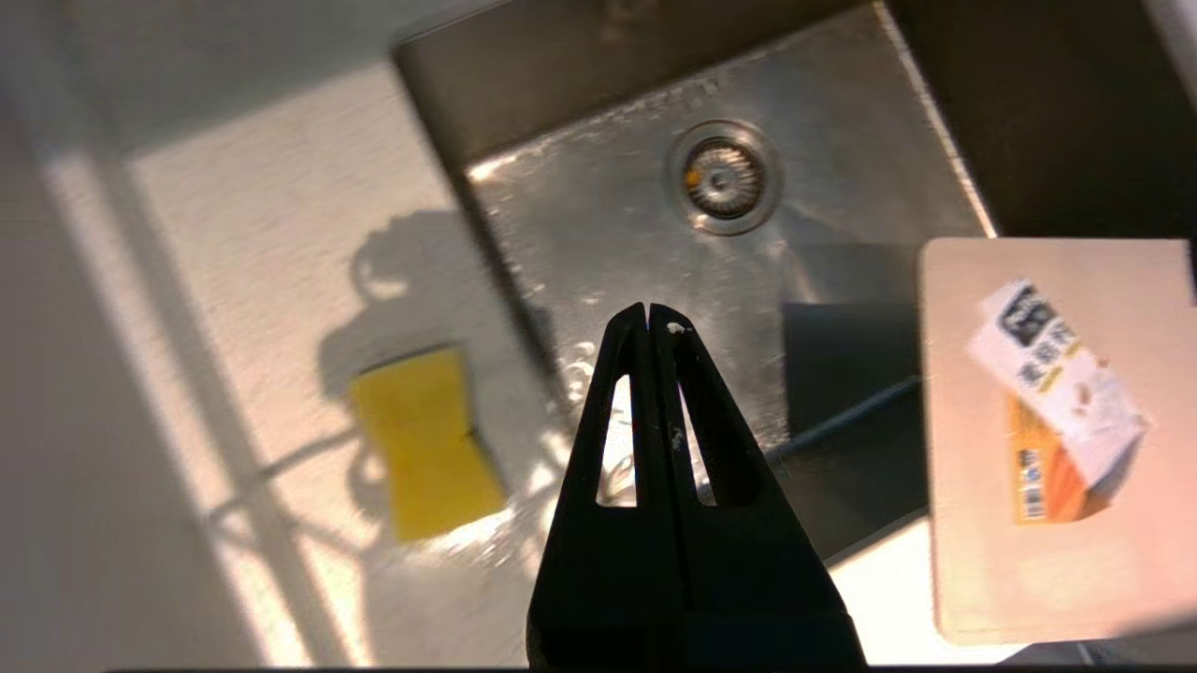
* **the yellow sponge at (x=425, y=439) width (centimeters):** 5.1
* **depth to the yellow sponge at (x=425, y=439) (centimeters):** 32.2
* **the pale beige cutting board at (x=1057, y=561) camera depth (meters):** 0.367
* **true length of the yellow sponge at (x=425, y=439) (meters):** 0.095
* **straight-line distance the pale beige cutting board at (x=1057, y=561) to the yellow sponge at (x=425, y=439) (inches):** 15.0
